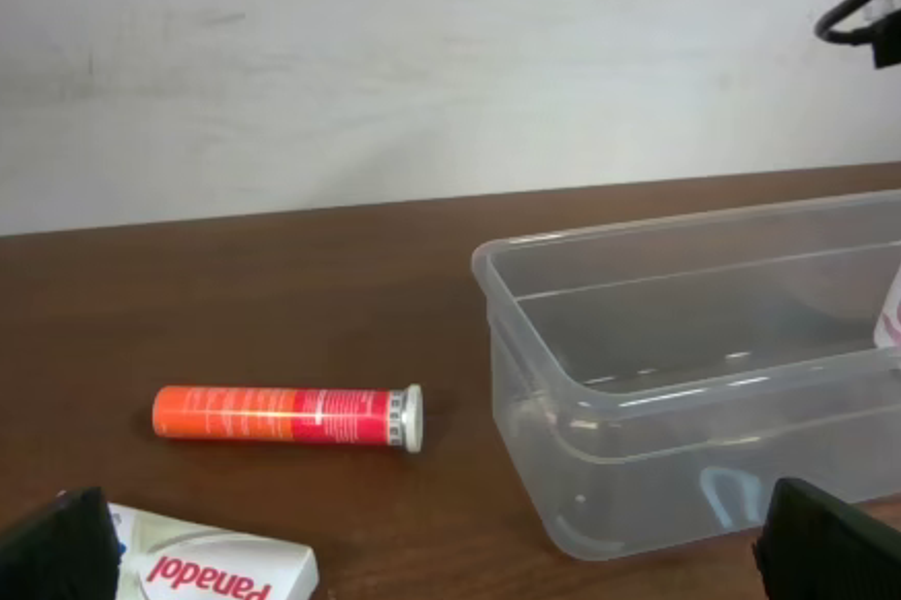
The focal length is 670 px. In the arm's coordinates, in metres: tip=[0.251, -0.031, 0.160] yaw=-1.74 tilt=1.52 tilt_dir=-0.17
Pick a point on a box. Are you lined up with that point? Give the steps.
Box: at (623, 376)
Where the gripper would land if it went straight down: below the picture
Error right in the picture ~ 0.105 m
Error up in the picture ~ 0.252 m
Picture right, in the arm's axes = (cos(yaw), sin(yaw)) = (cos(-1.74), sin(-1.74)) = (-0.168, -0.986)
Picture up, in the arm's axes = (-sin(yaw), cos(yaw)) = (0.986, -0.168)
Move = error right * picture right + error up * picture up = 0.105 * (-0.168, -0.986) + 0.252 * (0.986, -0.168) = (0.231, -0.146) m
New position = tip + move = (0.251, -0.031) + (0.231, -0.146) = (0.482, -0.177) m
Length of the move = sqrt(0.231**2 + (-0.146)**2) = 0.273 m
Lined up (within 0.02 m)? 0.273 >= 0.02, so no
